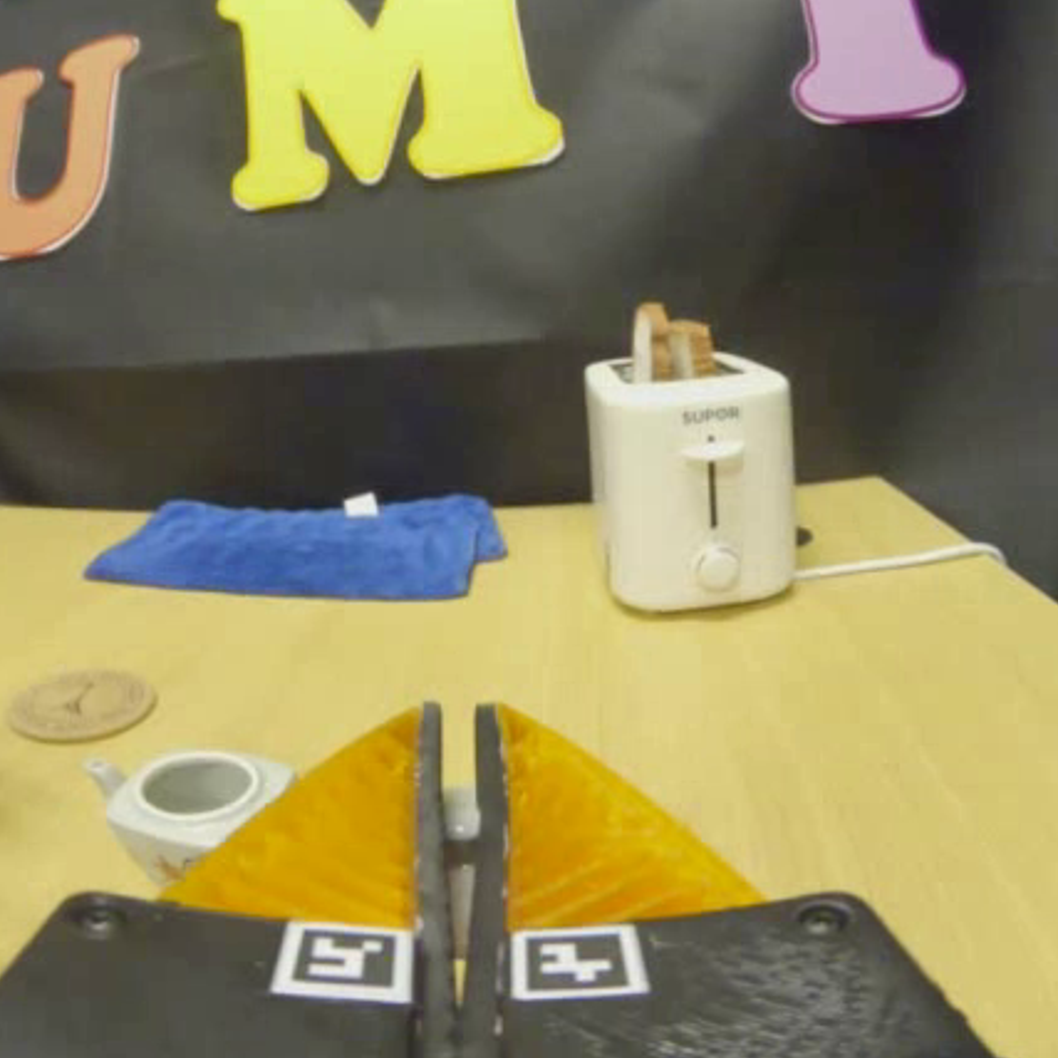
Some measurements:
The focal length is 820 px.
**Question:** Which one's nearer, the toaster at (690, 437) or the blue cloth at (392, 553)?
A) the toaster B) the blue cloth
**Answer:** A)

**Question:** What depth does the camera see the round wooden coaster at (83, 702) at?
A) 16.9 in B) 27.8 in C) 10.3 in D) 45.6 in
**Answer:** A)

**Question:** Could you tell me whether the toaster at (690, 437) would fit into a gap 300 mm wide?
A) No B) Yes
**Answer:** B)

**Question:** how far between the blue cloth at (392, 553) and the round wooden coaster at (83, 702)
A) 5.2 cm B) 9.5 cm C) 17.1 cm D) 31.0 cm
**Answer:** D)

